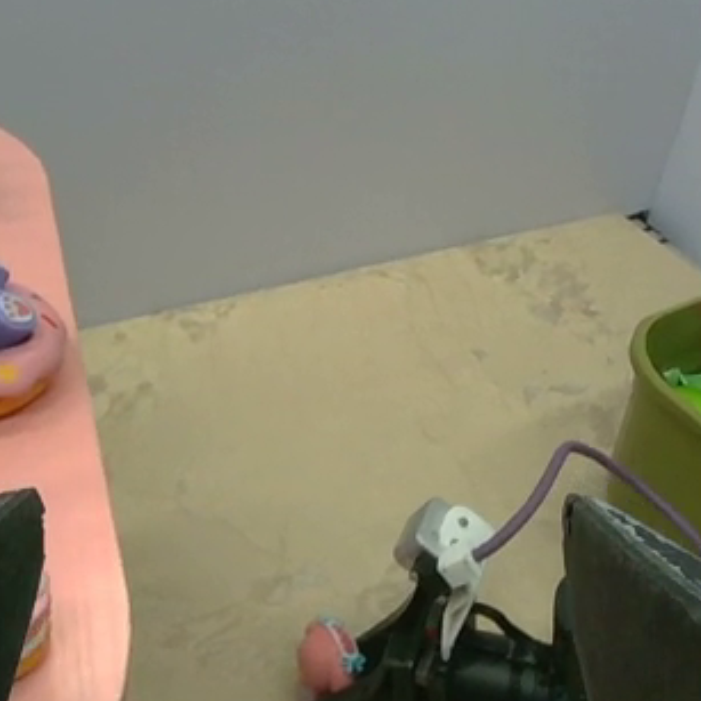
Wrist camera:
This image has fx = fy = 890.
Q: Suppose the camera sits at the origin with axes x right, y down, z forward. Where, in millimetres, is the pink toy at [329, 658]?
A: (-11, 187, 564)
